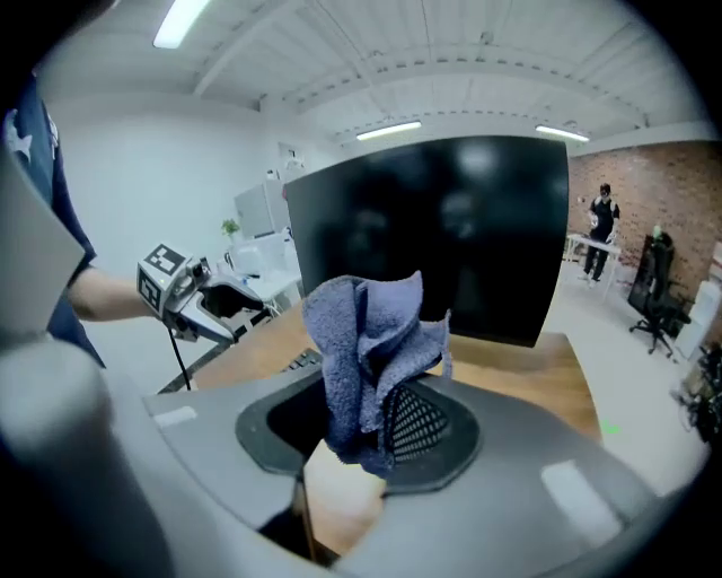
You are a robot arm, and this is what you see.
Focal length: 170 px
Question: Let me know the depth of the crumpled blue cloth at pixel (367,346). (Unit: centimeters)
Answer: Roughly 8.6 centimeters.

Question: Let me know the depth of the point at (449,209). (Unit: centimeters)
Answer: Roughly 24.9 centimeters.

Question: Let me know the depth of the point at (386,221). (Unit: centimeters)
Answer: Roughly 31.5 centimeters.

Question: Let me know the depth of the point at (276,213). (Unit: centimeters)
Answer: Roughly 146.6 centimeters.

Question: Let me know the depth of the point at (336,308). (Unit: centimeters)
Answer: Roughly 9.5 centimeters.

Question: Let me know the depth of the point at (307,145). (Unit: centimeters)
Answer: Roughly 223.1 centimeters.

